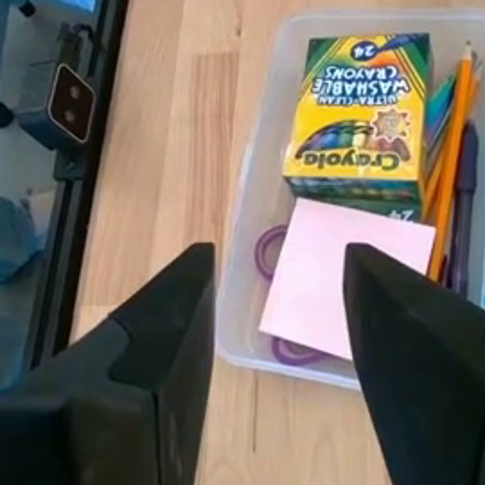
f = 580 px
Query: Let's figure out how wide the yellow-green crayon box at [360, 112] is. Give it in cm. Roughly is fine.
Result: 7 cm
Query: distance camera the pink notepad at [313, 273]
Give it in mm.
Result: 312 mm
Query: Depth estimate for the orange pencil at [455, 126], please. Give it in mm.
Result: 322 mm
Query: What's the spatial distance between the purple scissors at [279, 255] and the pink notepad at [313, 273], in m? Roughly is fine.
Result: 0.02 m
